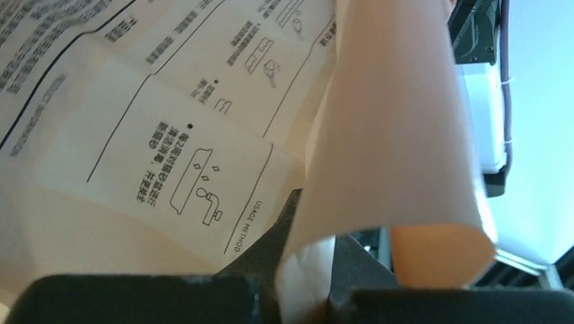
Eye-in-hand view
Range to the spot at (5,269)?
[a] 15.5 cm [b] 23.9 cm
a

Say which is nearer to the lens: the spot at (536,259) or the spot at (239,148).
[a] the spot at (239,148) [b] the spot at (536,259)
a

What distance separates the spot at (197,99) from the camera?
[a] 36.1 cm [b] 17.2 cm
b

Straight-line distance, the spot at (197,99) to the spot at (131,144)?
[a] 0.7 cm [b] 1.1 cm [c] 1.9 cm [d] 3.2 cm
d

Please determine how far apart the spot at (239,148) and the spot at (5,269) are.
[a] 34.6 cm [b] 14.7 cm [c] 9.6 cm [d] 22.6 cm
c

How far away does the spot at (131,144) sit from the point where this was shot?
[a] 41.6 cm [b] 9.8 cm [c] 15.9 cm [d] 25.7 cm
c

Estimate the true distance between the spot at (132,164) and the spot at (152,104).
2.5 cm

